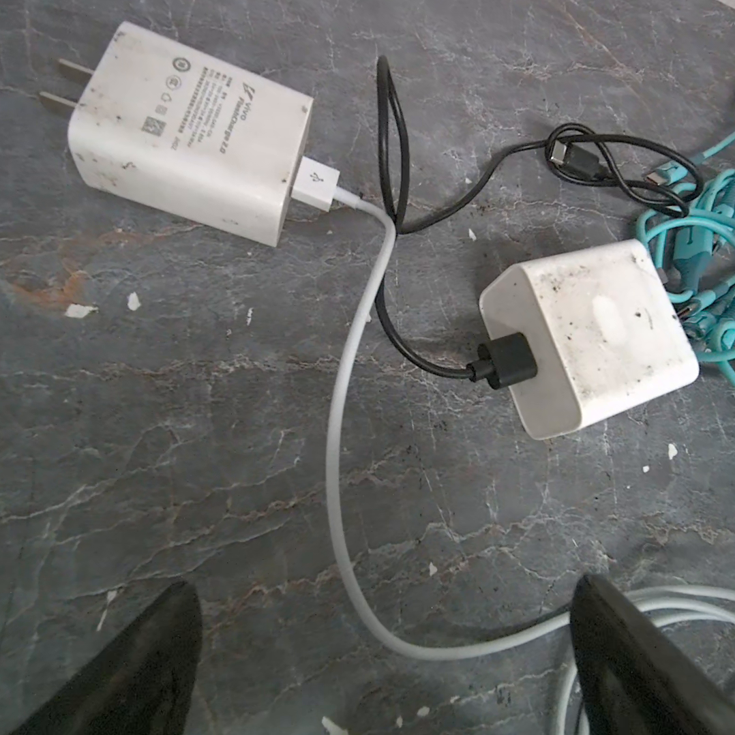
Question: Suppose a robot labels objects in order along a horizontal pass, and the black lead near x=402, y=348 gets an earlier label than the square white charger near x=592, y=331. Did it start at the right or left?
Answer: Left

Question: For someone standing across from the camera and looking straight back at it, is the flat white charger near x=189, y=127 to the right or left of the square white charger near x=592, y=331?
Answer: Right

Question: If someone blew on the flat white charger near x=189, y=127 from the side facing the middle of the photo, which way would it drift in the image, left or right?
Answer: Left

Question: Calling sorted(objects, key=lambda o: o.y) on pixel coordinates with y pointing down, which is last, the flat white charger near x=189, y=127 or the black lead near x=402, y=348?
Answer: The black lead

